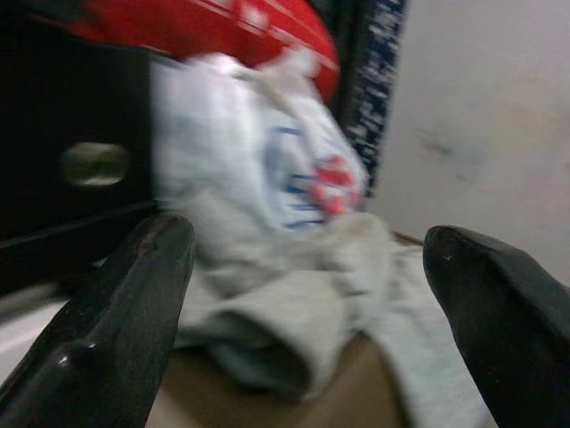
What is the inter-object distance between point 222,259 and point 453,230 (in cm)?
19.4

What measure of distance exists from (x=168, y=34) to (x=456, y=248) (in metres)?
0.345

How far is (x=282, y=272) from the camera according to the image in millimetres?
249

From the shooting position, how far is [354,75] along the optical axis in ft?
3.059

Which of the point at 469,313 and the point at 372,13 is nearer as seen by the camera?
the point at 469,313

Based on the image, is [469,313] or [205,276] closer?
[469,313]

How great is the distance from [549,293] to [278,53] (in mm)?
412

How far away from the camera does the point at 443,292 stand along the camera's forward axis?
9.4 centimetres

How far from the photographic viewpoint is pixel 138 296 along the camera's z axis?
0.065m

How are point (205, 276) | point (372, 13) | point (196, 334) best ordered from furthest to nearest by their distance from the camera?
point (372, 13)
point (205, 276)
point (196, 334)

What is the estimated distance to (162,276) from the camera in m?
0.076

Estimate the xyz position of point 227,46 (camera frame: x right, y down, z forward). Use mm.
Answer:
(-64, -178, 384)

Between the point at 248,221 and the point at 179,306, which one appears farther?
the point at 248,221

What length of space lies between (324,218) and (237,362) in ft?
0.642

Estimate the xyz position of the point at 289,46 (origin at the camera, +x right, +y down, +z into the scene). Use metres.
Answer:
(0.003, -0.198, 0.426)

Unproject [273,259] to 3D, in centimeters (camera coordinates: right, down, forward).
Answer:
(-1.0, 3.2, 27.1)

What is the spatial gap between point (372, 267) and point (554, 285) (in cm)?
21.9

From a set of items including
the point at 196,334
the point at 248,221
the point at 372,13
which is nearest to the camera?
the point at 196,334

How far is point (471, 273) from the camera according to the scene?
80mm

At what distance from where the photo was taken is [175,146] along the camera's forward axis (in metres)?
0.331

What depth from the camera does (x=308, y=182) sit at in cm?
37.5

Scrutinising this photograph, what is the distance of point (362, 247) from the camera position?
29.0 cm

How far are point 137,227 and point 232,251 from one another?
0.181 meters
